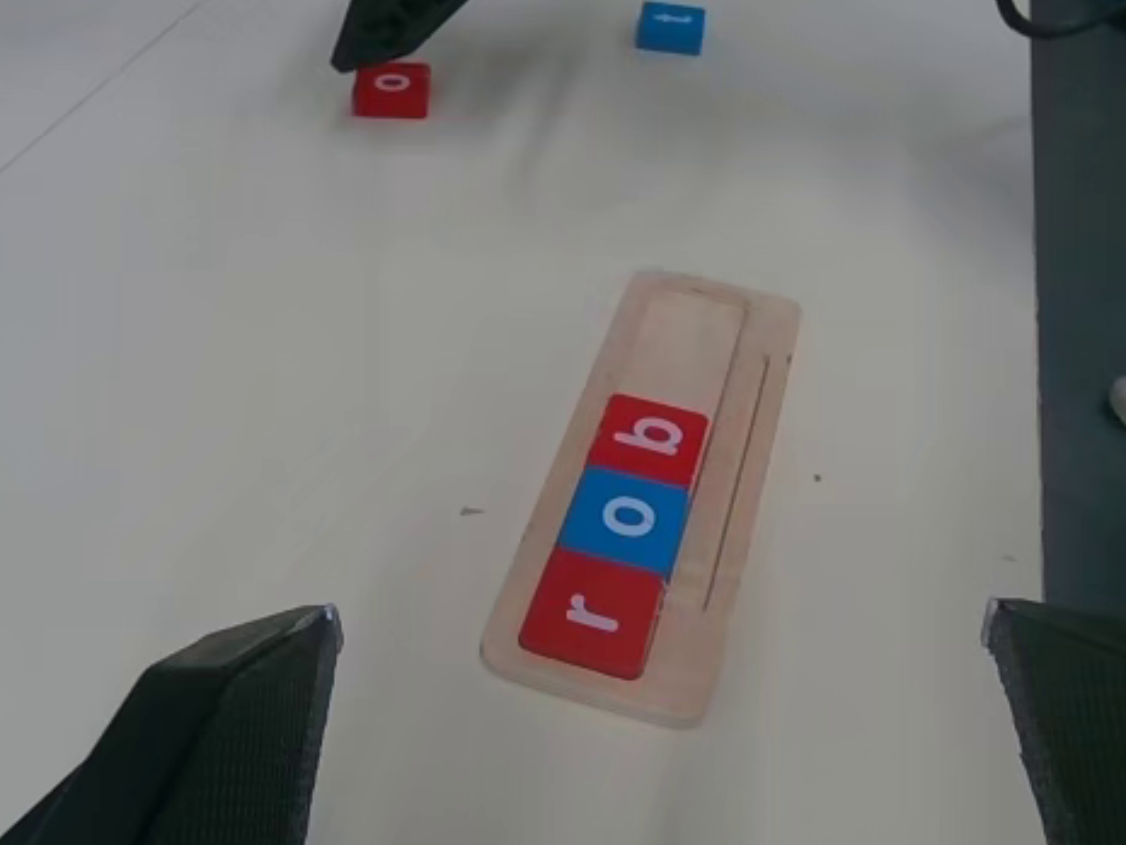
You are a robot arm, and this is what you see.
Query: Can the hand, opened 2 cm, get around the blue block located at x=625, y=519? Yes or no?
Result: No
